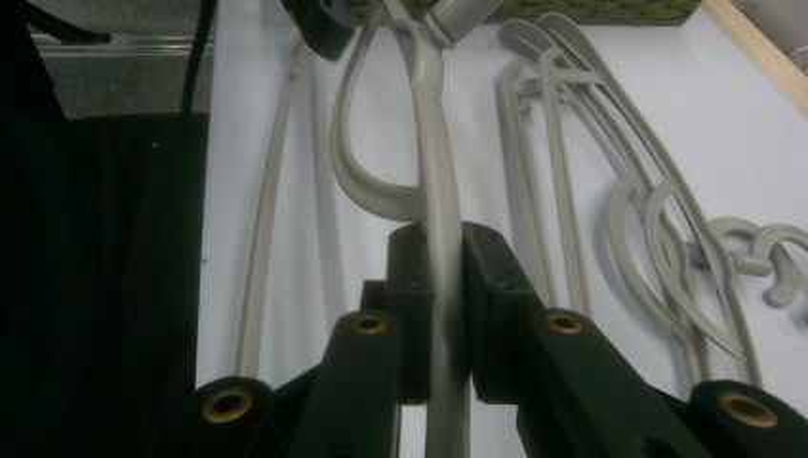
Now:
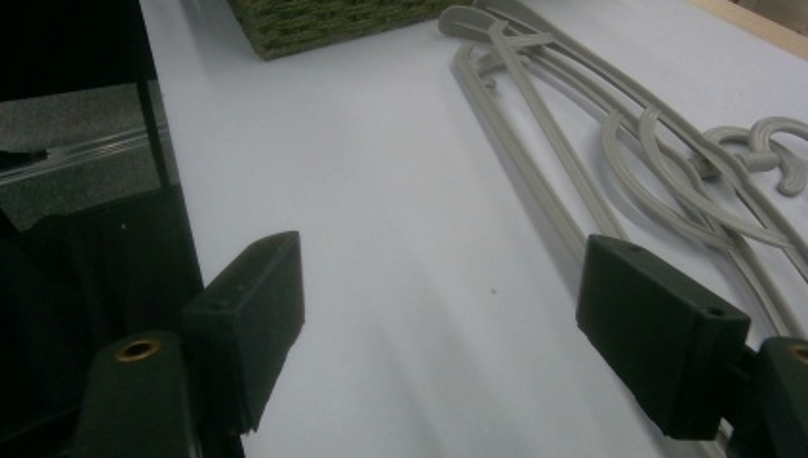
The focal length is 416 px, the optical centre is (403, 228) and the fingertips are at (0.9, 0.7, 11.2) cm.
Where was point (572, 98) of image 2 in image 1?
[602, 147]
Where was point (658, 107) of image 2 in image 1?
[677, 182]
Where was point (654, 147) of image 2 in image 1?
[655, 221]
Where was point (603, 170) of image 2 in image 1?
[601, 228]
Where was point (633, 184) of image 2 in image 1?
[622, 251]
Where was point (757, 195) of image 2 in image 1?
[733, 299]
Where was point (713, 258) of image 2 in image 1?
[672, 345]
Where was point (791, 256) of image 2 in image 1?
[740, 368]
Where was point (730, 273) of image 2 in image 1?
[681, 364]
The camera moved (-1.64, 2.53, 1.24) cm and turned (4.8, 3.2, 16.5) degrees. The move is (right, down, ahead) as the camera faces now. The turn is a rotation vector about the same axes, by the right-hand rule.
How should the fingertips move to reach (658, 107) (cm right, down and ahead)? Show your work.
Same point in image 1: (677, 182)
Lens distortion: small
With the camera's turn undone = (677, 182) rotated by (-4.8, -3.2, -16.5) degrees = (624, 148)
Disparity in y = 148 - 107 = 41 px
Pixels from centre = 148 - 228 = -80 px
Depth = (focal length × move down - pixels from centre × move ahead) / disparity = (416 × 2.53 - (-80) × 1.24) / 41 = (1052.48 - (-99.2)) / 41 = 1151.68 / 41 = 28.1 cm
Right of the camera = (x - centre x) × depth / focal length = (658 - 403) × 28.1 / 416 = 17.2 cm
Down from the camera = (y - centre y) × depth / focal length = (107 - 228) × 28.1 / 416 = -8.2 cm
Offset = (right, down, depth) - fingertips = (17.2, -8.2, 28.1) - (0.9, 0.7, 11.2) = (16.3, -8.9, 16.9) cm
Is that point where the fingertips would close? no
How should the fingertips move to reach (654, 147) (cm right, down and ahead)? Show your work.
Same point in image 1: (655, 221)
Lens distortion: small
With the camera's turn undone = (655, 221) rotated by (-4.8, -3.2, -16.5) degrees = (616, 189)
Disparity in y = 189 - 147 = 42 px
Pixels from centre = 189 - 228 = -39 px
Depth = (focal length × move down - pixels from centre × move ahead) / disparity = (416 × 2.53 - (-39) × 1.24) / 42 = (1052.48 - (-48.36)) / 42 = 1100.84 / 42 = 26.2 cm
Right of the camera ≈ 16.0 cm
Down from the camera ≈ -5.1 cm
Offset = (right, down, depth) - fingertips = (16.0, -5.1, 26.2) - (0.9, 0.7, 11.2) = (15.1, -5.8, 15.0) cm
Is that point where the fingertips would close? no
